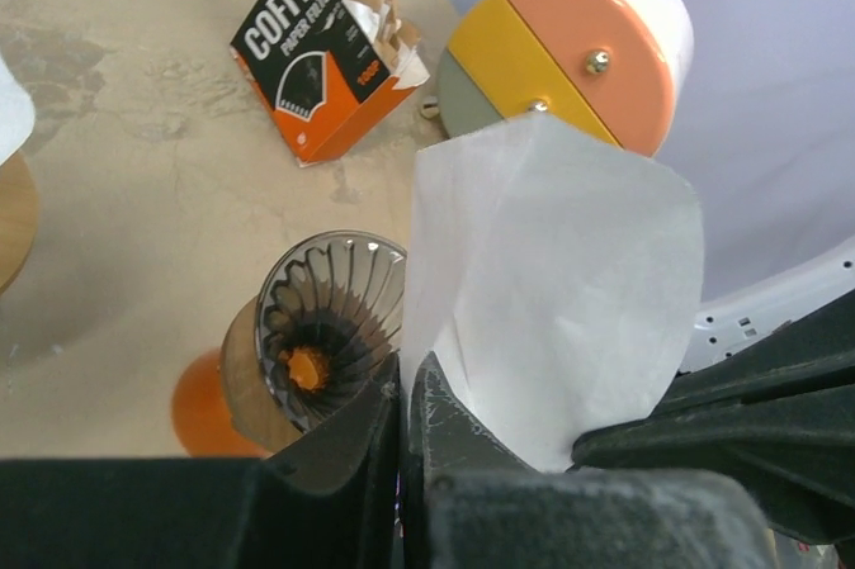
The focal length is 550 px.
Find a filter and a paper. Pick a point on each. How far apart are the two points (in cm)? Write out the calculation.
Filter: at (331, 299), depth ≈ 30.4 cm
Paper: at (554, 283), depth ≈ 14.2 cm
Offset in the image plane ≈ 9.2 cm
Depth offset = 30.4 - 14.2 = 16.2 cm
Total distance = sqrt(offset in the image plane^2 + depth offset^2) = sqrt(9.2^2 + 16.2^2) = 18.6 cm
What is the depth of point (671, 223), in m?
0.133
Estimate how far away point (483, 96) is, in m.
0.568
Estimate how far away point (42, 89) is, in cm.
39.6
